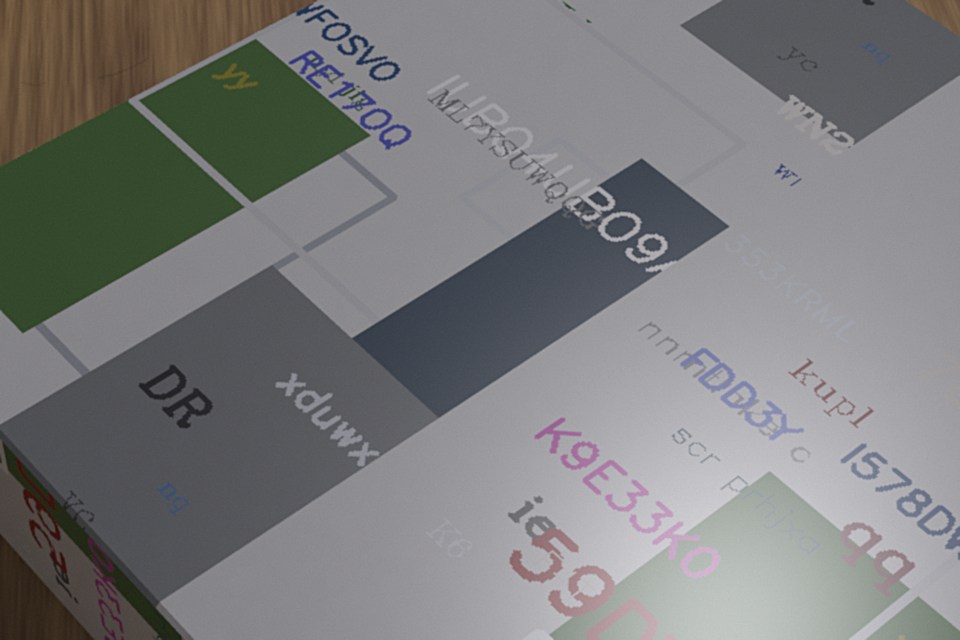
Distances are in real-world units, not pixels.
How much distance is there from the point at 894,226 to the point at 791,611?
0.09 m

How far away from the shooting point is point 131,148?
0.39 metres

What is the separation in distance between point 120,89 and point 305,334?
11.2 centimetres

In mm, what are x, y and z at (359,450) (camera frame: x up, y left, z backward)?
(-21, 19, -342)

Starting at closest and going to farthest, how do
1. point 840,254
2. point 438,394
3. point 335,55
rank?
point 438,394 < point 840,254 < point 335,55

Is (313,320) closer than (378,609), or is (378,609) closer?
(378,609)

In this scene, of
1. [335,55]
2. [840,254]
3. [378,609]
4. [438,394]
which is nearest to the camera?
[378,609]

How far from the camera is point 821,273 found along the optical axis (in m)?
0.37

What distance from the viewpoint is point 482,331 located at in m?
0.36

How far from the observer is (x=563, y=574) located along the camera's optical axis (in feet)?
1.07

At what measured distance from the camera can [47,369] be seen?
1.149 ft

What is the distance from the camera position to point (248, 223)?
37.4cm

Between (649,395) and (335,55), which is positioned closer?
(649,395)

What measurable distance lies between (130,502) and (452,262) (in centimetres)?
7.2

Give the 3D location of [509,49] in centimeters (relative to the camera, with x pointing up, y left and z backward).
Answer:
(5.1, -0.6, -40.6)

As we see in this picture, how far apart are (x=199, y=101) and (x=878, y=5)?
0.13 meters

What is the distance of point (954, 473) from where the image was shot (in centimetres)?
34.3

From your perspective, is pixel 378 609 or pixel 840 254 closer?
pixel 378 609

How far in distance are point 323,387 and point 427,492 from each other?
0.03 meters

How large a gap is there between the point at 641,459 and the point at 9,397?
102 millimetres

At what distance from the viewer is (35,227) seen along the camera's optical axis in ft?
1.22

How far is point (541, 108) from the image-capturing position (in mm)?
396

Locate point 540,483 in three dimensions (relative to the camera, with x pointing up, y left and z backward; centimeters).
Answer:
(-2.6, -0.9, -33.9)
